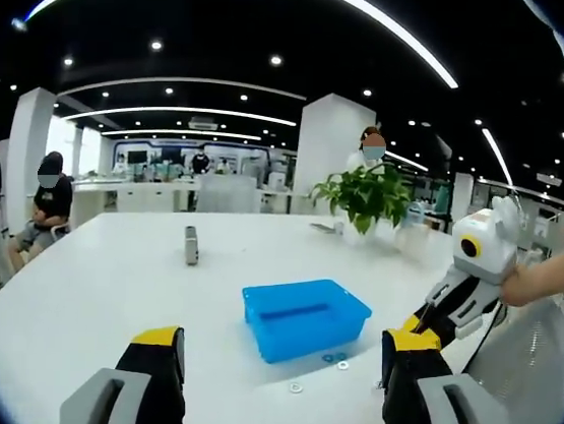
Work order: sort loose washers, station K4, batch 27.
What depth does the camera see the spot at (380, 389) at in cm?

17.2

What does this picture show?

A robot's grippers are at a white table with a tray, some small metal rings and a leafy plant on it, in a large room with people in the background.

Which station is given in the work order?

The work order gives station K4.

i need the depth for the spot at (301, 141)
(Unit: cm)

369.9

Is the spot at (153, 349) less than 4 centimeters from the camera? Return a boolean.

false

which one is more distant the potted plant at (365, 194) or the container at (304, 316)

potted plant

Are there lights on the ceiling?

Yes, there are lights on the ceiling.

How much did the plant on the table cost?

I can't tell the plant's price from the photo.

